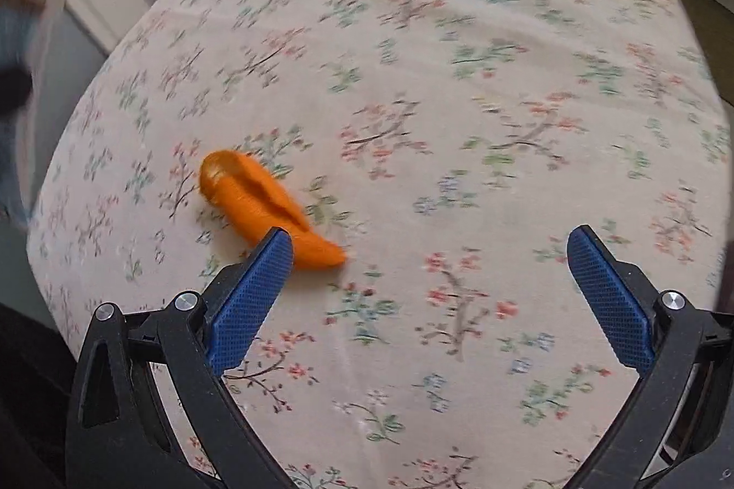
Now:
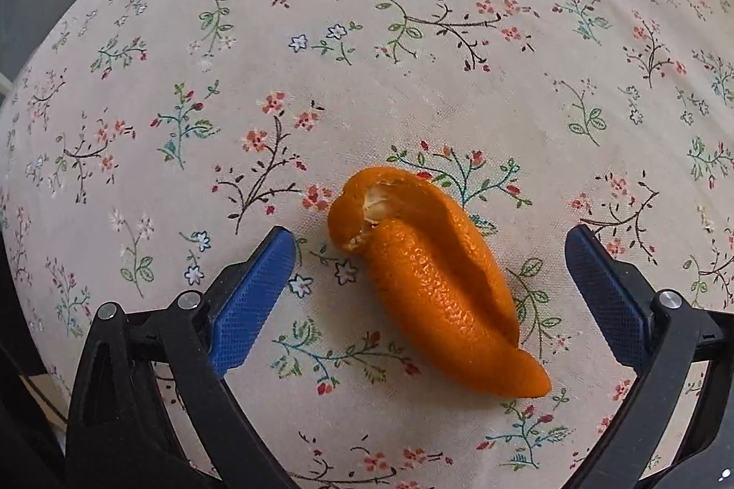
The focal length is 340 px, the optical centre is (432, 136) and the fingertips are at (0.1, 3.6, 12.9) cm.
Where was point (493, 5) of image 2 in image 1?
[280, 39]
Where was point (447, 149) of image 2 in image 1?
[259, 135]
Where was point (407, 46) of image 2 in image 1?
[233, 89]
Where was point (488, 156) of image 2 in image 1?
[281, 129]
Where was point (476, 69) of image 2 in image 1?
[270, 84]
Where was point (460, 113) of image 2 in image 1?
[263, 112]
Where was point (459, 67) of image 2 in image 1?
[260, 87]
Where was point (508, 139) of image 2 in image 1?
[292, 115]
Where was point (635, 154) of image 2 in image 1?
[391, 84]
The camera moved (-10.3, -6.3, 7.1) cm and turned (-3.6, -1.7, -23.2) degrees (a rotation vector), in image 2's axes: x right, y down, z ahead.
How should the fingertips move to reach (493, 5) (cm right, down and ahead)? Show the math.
Same point in image 1: (280, 39)
Lens distortion: too large to triangulate
Depth by eye ~ 16.6 cm
Right of the camera ~ 3.2 cm
Down from the camera ~ -6.9 cm
Offset = (right, down, depth) - fingertips = (3.2, -6.9, 16.6) - (0.1, 3.6, 12.9) = (3.1, -10.5, 3.7) cm
Between the fingers? no
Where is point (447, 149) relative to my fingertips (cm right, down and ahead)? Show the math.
Same point in image 1: (259, 135)
Lens distortion: too large to triangulate
Depth by eye ~ 13.5 cm
Right of the camera = (x - centre x) * depth / focal length = (447 - 432) * 13.5 / 340 = 0.6 cm
Down from the camera = (y - centre y) * depth / focal length = (149 - 136) * 13.5 / 340 = 0.5 cm
Offset = (right, down, depth) - fingertips = (0.6, 0.5, 13.5) - (0.1, 3.6, 12.9) = (0.5, -3.1, 0.6) cm
Between the fingers? no
